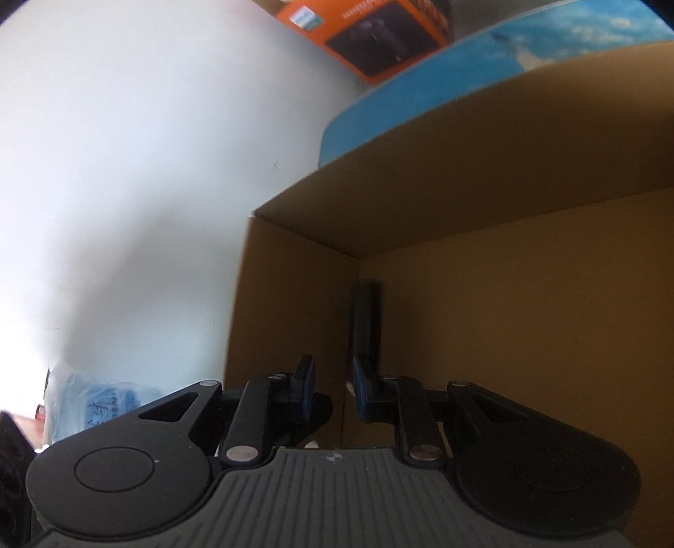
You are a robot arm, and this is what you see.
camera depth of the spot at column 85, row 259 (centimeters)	54.8
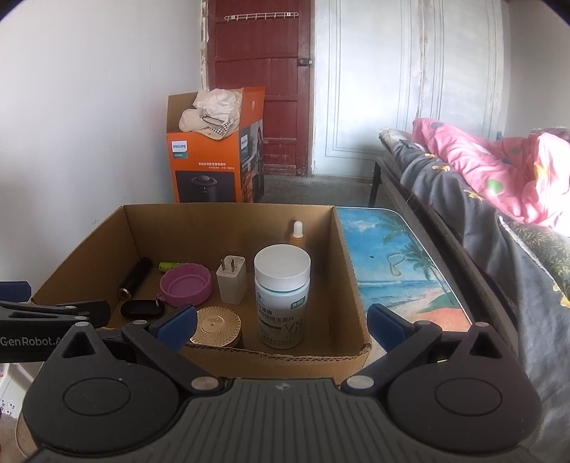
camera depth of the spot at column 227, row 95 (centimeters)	125.8
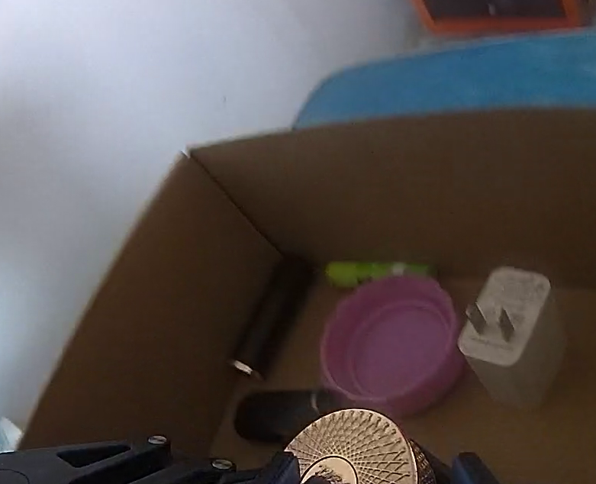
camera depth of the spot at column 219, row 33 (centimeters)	100.5
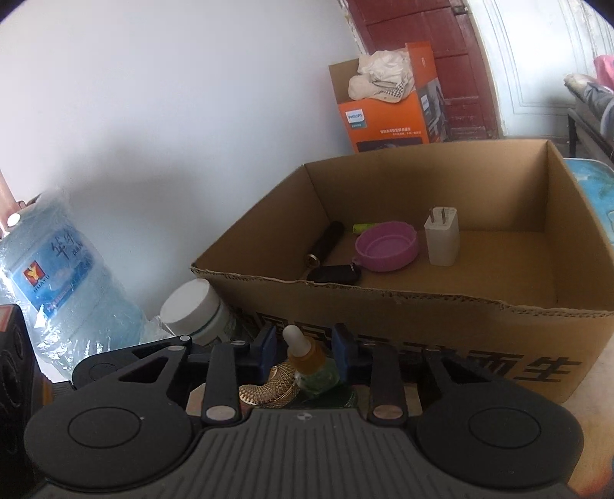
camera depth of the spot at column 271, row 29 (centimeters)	96.3
